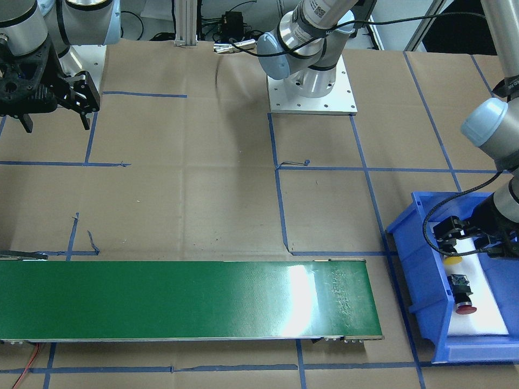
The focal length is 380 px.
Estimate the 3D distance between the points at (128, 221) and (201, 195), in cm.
18.9
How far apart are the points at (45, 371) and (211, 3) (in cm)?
231.7
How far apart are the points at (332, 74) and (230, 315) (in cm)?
73.8
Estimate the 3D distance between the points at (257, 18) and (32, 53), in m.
2.149
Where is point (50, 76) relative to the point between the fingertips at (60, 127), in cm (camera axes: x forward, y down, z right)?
-12.4, -4.4, 3.6
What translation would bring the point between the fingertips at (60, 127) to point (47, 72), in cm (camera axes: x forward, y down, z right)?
-13.2, -4.8, 3.7
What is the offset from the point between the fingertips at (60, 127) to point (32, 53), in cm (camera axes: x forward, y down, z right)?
-16.3, -6.0, 3.2
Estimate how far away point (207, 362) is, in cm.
74.4
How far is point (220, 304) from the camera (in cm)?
73.6
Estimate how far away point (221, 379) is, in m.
0.726
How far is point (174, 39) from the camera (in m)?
1.163
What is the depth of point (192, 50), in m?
1.171
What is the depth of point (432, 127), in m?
1.088
